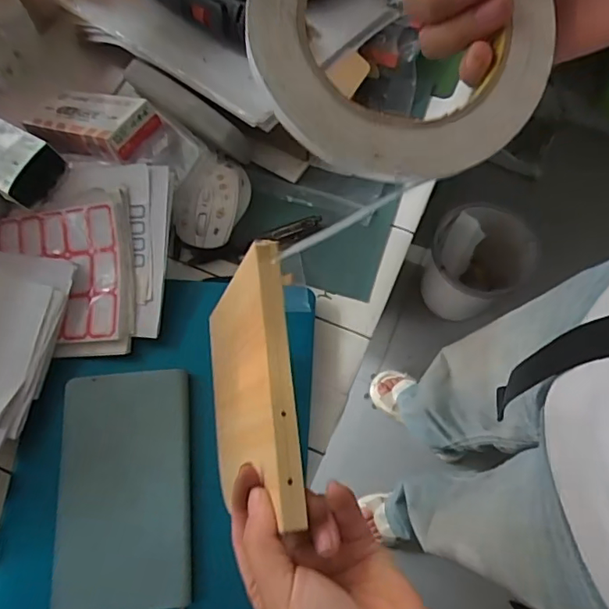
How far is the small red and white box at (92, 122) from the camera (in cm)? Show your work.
Edge pixels: (28, 118), (155, 133)
Real size ≈ 12.2 cm
Size in pixels = sqrt((155 - 28)^2 + (133 - 118)^2) = 128 px
Focal length ≈ 530 px
Depth = focal length * real size / size in pixels = 530 * 12.2 / 128 = 50.5 cm
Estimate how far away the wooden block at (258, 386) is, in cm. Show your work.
Edge pixels: (253, 242), (284, 533)
Real size ≈ 18.2 cm
Size in pixels = sqrt((284 - 253)^2 + (533 - 242)^2) = 293 px
Depth = focal length * real size / size in pixels = 530 * 18.2 / 293 = 32.9 cm
